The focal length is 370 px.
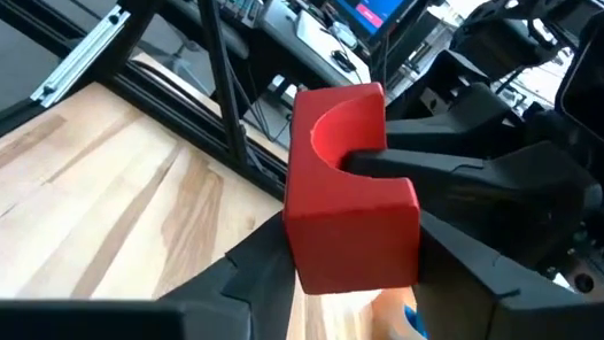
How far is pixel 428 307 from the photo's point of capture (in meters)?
0.091

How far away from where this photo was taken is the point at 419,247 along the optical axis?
0.092m

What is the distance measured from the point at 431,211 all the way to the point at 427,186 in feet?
0.039

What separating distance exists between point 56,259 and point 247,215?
0.253 meters

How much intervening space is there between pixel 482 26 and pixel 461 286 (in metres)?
0.423

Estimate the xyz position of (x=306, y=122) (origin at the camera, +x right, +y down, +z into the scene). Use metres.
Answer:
(0.001, -0.014, 0.111)

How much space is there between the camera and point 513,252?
136 mm

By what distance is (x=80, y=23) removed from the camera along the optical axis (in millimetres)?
526

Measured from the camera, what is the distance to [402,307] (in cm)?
55.8

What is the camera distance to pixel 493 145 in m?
0.164

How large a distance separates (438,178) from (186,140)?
0.485m

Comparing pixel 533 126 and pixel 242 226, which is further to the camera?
pixel 242 226

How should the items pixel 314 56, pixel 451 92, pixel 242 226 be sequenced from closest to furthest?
pixel 451 92, pixel 242 226, pixel 314 56

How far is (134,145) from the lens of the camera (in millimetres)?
472

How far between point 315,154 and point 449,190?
2.48 inches

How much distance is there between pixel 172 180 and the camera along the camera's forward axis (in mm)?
472

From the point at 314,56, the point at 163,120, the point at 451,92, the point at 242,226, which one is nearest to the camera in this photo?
the point at 451,92

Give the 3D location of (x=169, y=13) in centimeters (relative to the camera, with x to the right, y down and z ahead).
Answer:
(-29.2, -34.6, 81.7)

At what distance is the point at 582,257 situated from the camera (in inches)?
5.00

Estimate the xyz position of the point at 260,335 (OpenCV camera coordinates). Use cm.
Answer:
(-0.8, 3.1, 7.1)

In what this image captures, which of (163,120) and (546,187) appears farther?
(163,120)

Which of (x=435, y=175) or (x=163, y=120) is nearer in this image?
(x=435, y=175)

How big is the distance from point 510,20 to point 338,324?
16.39 inches
